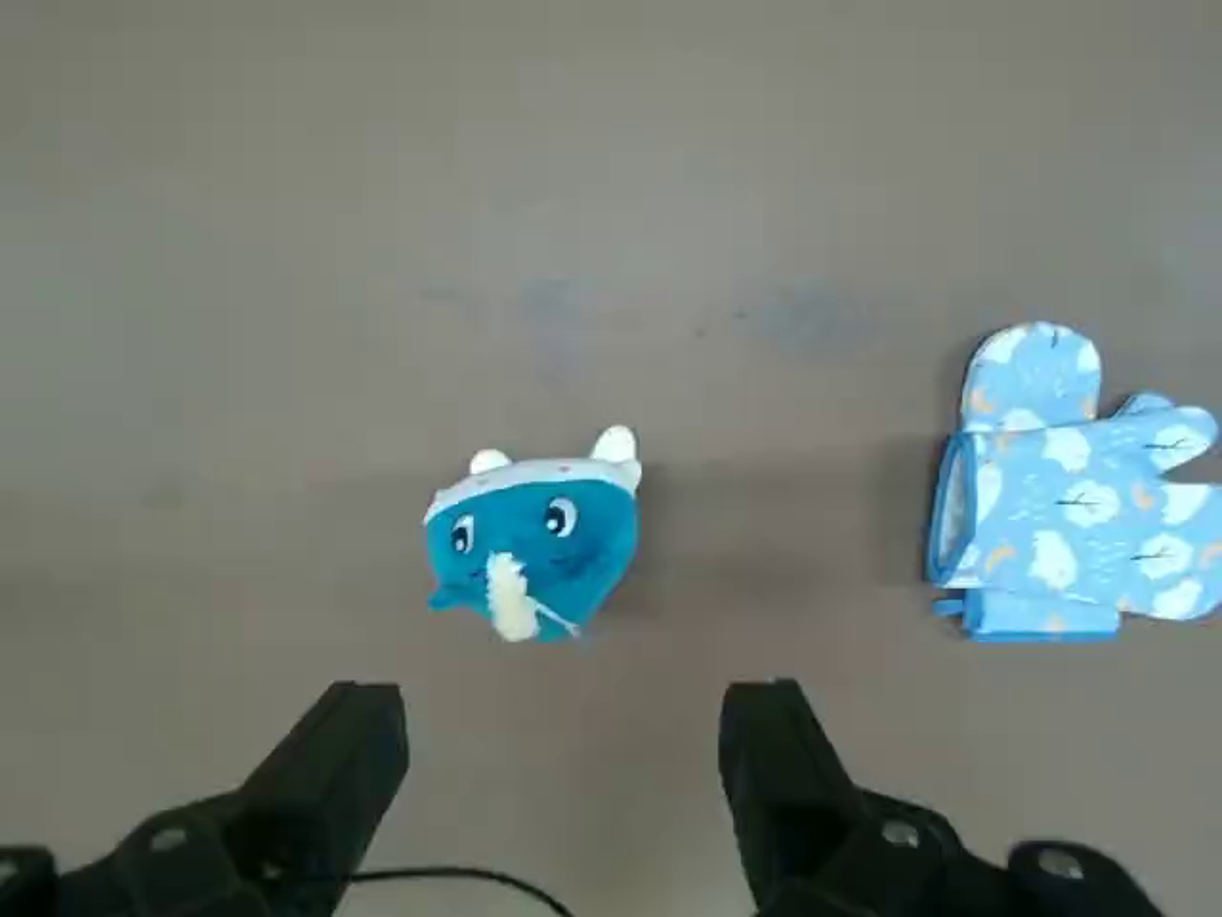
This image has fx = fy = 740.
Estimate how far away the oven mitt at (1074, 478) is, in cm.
61.2
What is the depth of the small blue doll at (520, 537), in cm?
46.6
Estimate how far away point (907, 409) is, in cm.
60.5
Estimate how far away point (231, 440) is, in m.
0.612
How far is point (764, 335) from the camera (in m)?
0.596
